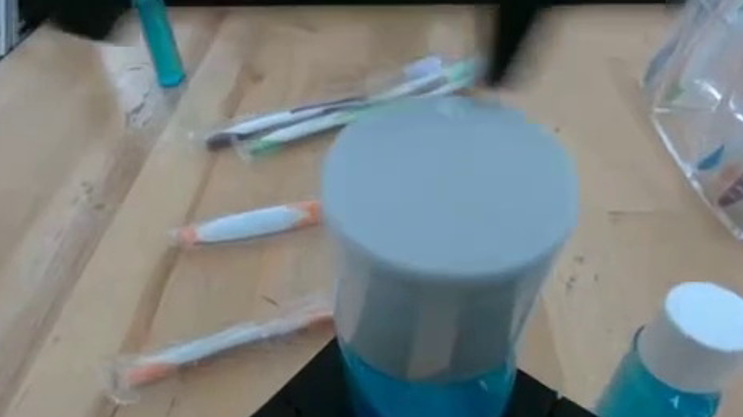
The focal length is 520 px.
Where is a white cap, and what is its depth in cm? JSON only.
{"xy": [701, 337], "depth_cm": 12.6}
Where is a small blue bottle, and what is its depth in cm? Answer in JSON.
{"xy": [679, 364], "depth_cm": 13.3}
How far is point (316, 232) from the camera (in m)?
0.287
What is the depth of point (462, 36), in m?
0.455
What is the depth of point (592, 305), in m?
0.246
